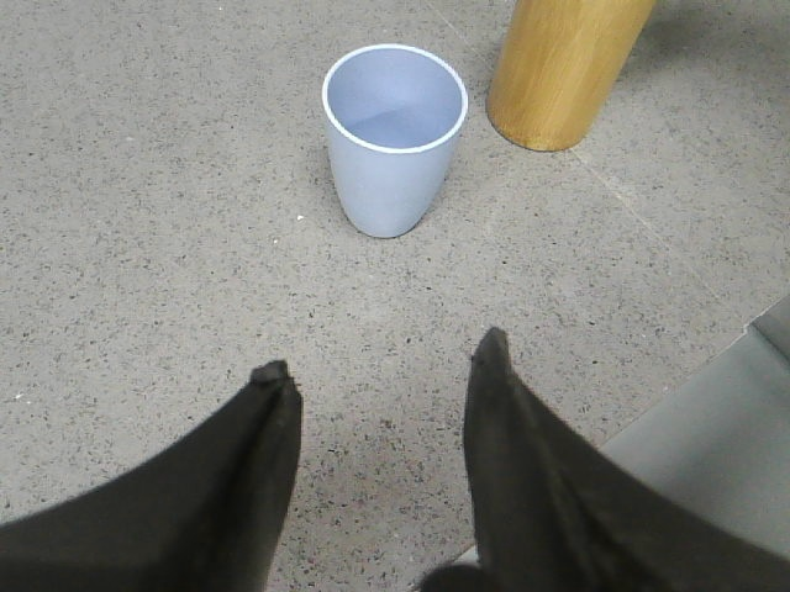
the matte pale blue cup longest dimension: 11.2 cm
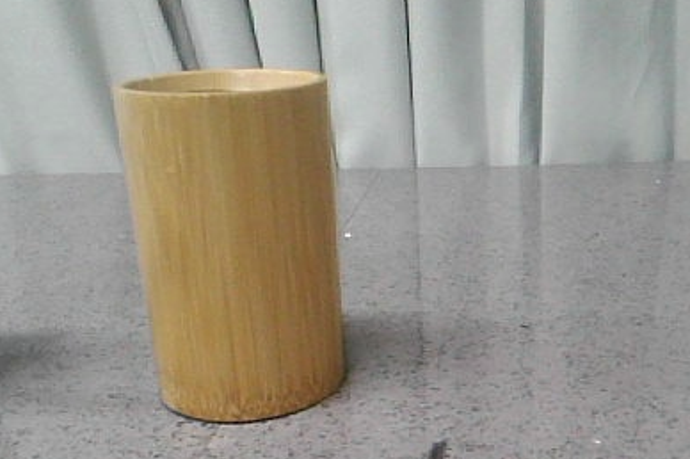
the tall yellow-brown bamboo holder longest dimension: 14.8 cm
